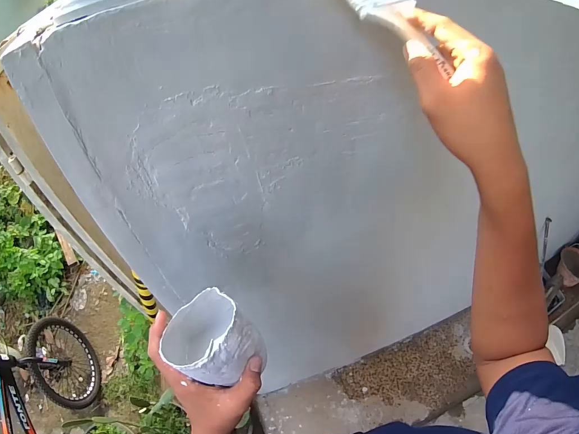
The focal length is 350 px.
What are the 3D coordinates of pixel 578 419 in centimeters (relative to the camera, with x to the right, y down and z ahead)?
(21.2, 15.4, 15.3)

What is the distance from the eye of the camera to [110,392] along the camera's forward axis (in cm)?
143.4

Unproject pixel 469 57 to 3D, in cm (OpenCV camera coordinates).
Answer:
(13.0, -11.8, 20.8)

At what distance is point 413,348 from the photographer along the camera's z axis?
4.891 feet

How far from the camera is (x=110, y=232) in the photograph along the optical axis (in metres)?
0.431

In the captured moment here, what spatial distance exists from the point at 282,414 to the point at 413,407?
23.14 inches

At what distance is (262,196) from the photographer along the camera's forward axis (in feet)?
1.672

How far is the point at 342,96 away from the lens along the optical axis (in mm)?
420

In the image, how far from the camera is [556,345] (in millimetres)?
1322

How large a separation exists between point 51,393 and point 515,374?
5.508ft

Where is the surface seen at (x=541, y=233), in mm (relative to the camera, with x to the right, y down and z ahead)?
(1014, 69, 1123)

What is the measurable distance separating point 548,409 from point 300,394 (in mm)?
1375

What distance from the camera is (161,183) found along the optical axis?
0.422 m

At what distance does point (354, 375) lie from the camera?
1426mm

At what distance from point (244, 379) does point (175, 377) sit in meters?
0.073

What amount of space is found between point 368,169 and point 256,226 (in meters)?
0.205

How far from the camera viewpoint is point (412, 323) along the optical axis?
1.467 metres
